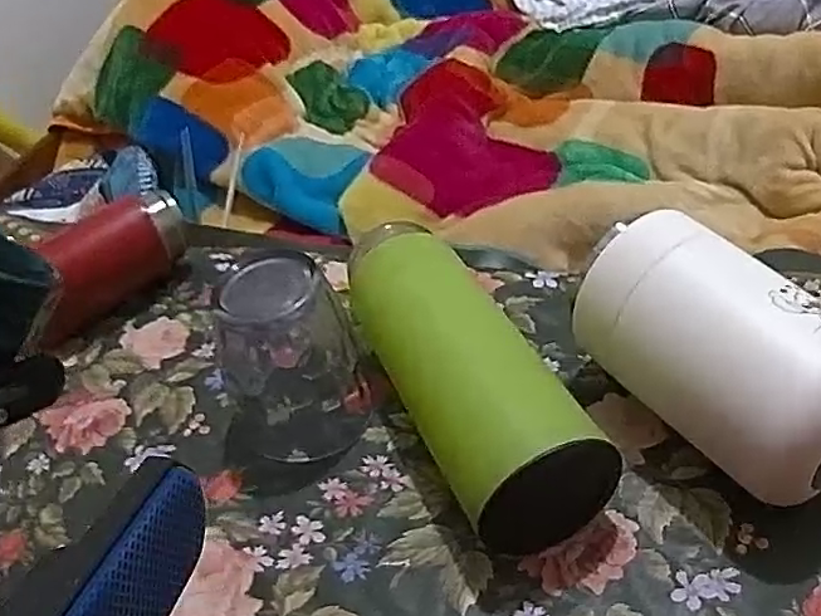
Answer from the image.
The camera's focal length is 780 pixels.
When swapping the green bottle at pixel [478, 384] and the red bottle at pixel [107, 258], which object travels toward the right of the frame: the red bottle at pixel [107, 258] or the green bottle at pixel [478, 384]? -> the red bottle
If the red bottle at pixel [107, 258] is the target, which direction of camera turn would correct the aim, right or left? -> left
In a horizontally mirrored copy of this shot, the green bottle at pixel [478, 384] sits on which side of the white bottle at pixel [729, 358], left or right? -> right
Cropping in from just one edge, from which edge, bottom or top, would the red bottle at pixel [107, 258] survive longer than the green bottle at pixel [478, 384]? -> bottom
